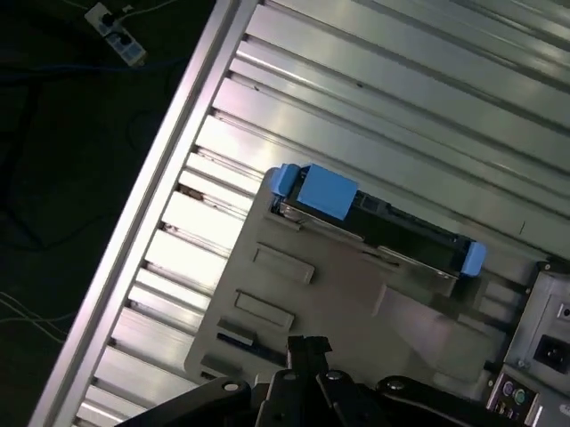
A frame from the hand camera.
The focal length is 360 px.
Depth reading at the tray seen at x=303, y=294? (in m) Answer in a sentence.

The camera is 0.323 m from the tray seen at x=303, y=294.

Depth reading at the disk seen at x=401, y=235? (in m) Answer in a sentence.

The camera is 0.180 m from the disk seen at x=401, y=235.

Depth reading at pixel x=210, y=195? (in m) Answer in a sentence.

The camera is 0.338 m from pixel x=210, y=195.

